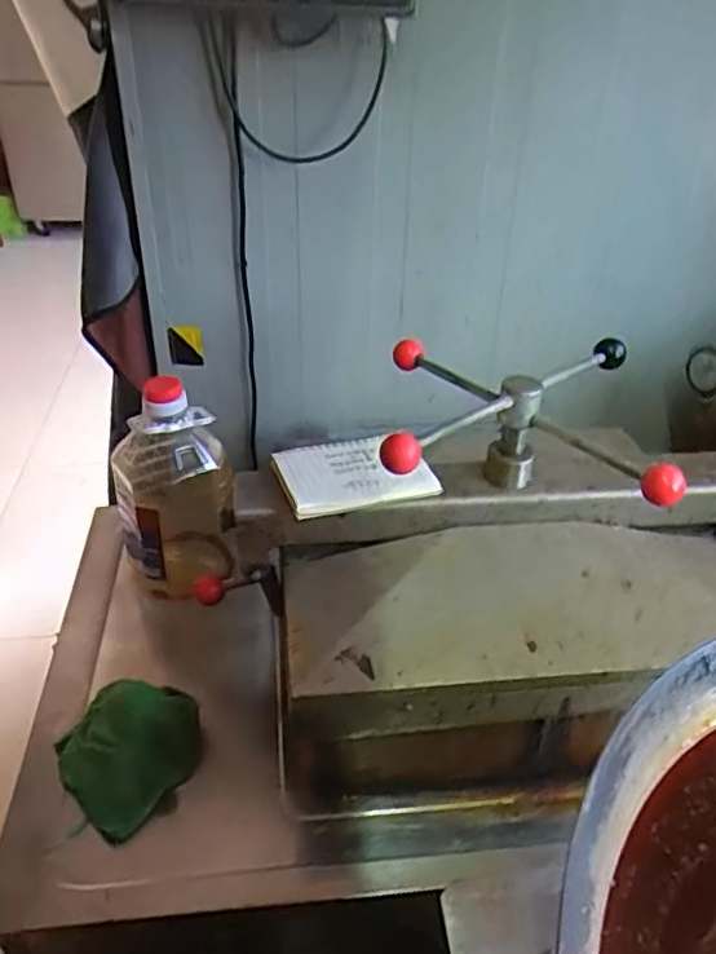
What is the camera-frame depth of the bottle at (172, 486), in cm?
86.7
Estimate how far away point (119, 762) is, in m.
0.661
